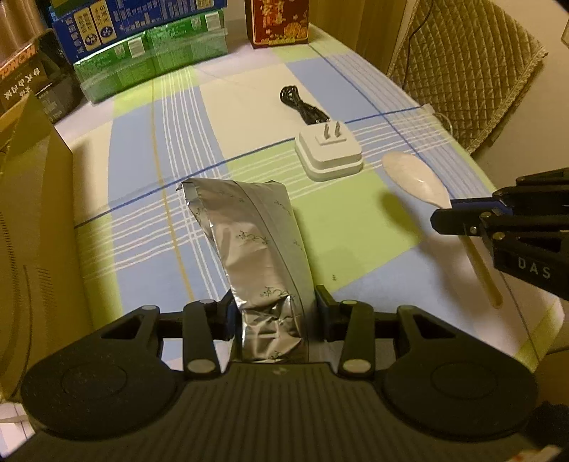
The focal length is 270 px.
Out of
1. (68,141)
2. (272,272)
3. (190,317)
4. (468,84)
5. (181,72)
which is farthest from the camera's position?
(468,84)

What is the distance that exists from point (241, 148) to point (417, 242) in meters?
0.213

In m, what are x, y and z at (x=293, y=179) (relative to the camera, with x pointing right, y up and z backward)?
(0.013, 0.047, -0.268)

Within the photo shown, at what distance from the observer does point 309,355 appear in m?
0.097

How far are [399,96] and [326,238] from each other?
0.277 metres

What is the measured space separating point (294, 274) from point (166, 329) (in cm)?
5.9

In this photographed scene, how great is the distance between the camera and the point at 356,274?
0.223m

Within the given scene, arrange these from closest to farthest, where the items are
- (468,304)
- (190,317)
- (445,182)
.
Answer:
(190,317) < (468,304) < (445,182)

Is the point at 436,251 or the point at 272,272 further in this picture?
the point at 436,251

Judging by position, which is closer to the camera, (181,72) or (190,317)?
(190,317)

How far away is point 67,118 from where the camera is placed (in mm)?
331

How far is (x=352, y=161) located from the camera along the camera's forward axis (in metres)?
0.259

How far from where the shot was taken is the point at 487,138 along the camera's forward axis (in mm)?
581

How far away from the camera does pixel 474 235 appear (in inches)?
5.35

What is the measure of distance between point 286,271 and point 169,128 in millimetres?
282

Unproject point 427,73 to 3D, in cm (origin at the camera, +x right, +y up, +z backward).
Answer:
(45.0, 46.9, -62.2)

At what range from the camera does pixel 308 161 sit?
0.262m

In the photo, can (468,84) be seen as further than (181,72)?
Yes

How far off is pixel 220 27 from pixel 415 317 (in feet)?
1.518

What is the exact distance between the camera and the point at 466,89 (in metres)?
0.529

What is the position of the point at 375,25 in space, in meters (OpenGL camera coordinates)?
(0.308, 0.654, -0.639)

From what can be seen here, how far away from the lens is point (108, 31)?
0.253 m

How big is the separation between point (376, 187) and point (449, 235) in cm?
9.7
